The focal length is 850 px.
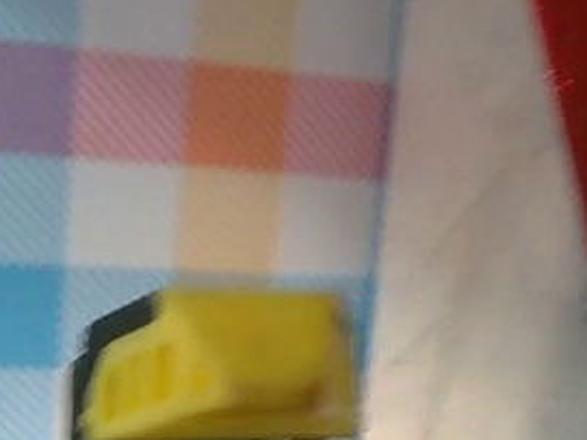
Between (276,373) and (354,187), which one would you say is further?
(354,187)

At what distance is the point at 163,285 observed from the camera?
72.7 centimetres

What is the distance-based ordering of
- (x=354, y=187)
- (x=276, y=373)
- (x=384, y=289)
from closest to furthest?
(x=276, y=373) → (x=384, y=289) → (x=354, y=187)

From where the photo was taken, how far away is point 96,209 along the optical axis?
2.310 feet

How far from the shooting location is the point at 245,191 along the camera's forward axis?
733 mm

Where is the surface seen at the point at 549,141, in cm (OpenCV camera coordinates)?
(14.2, -4.3, 46.6)

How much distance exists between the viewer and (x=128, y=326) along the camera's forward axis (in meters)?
0.17

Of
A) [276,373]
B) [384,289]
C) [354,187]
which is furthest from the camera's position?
[354,187]

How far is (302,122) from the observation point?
0.74 meters

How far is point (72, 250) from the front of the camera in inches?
27.72

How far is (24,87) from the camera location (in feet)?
2.22

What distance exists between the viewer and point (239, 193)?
0.73m

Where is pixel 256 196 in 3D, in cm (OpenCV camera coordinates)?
(-3.1, -2.0, 73.6)

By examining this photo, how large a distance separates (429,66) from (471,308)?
191mm

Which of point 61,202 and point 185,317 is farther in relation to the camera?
point 61,202

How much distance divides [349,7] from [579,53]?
0.37m

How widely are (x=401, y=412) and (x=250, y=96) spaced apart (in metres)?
0.29

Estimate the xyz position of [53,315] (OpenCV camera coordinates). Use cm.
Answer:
(-19.6, 7.8, 70.8)

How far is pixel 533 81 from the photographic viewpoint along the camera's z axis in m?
0.48

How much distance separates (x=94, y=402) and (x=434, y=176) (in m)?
0.47

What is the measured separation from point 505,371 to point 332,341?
383 mm

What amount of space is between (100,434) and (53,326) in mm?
564
